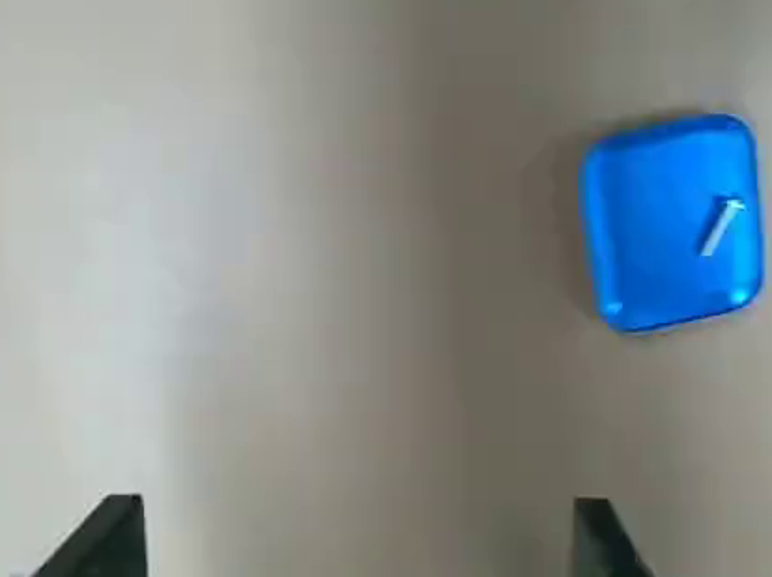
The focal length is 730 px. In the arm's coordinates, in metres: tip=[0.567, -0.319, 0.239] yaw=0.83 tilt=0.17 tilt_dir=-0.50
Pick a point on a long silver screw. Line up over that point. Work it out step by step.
Long silver screw: pixel (716, 228)
Spot straight below the gripper: (374, 236)
Error right in the picture ≈ 0.173 m
Error up in the picture ≈ 0.009 m
Picture right, in the arm's axes = (cos(yaw), sin(yaw)) = (cos(0.83), sin(0.83)) = (0.675, 0.738)
Picture up, in the arm's axes = (-sin(yaw), cos(yaw)) = (-0.738, 0.675)
Move = error right * picture right + error up * picture up = 0.173 * (0.675, 0.738) + 0.009 * (-0.738, 0.675) = (0.110, 0.134) m
Goal = tip + move = (0.567, -0.319) + (0.110, 0.134) = (0.677, -0.185) m
Length of the move = sqrt(0.110^2 + 0.134^2) = 0.173 m
Lined up before moving (within 0.02 m)? 0.173 >= 0.02, so no
